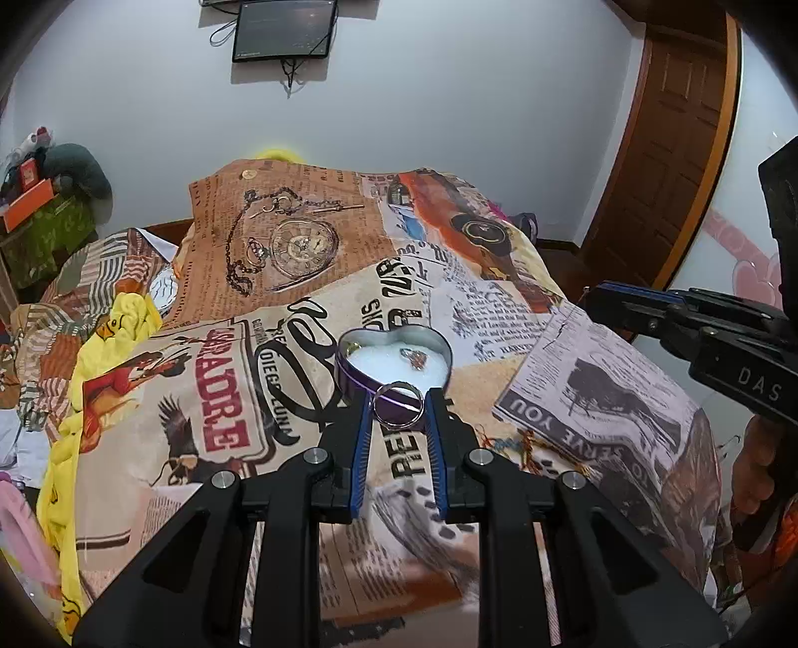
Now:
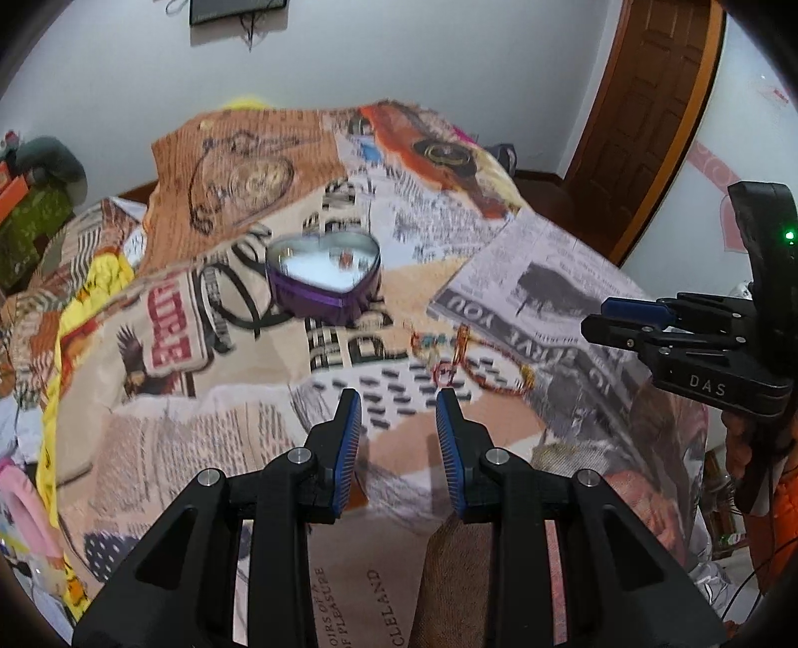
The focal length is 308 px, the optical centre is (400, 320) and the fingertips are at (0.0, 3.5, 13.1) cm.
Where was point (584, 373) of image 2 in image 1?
[628, 467]
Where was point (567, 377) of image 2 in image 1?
[616, 473]
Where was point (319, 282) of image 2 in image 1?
[393, 382]
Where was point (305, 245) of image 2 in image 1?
[374, 338]
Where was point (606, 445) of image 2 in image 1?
[647, 529]
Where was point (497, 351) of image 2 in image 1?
[556, 452]
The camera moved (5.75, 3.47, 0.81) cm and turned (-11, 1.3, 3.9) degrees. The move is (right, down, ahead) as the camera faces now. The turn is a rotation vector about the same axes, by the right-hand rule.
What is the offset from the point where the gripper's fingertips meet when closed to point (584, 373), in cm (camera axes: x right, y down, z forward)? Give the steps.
Match in image 1: (628, 467)
Lens distortion: too large to triangulate
Estimated depth ≈ 19.7 cm
Right of the camera ≈ 13.7 cm
Down from the camera ≈ 3.9 cm
Offset = (right, down, depth) - fingertips = (13.7, 3.9, 19.7) - (0.0, 3.5, 13.1) = (13.7, 0.4, 6.6) cm
Between the fingers? no
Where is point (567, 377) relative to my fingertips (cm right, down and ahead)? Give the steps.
Match in image 1: (616, 473)
Lens distortion: too large to triangulate
Estimated depth ≈ 19.7 cm
Right of the camera ≈ 12.2 cm
Down from the camera ≈ 4.1 cm
Offset = (right, down, depth) - fingertips = (12.2, 4.1, 19.7) - (0.0, 3.5, 13.1) = (12.2, 0.6, 6.6) cm
Between the fingers? no
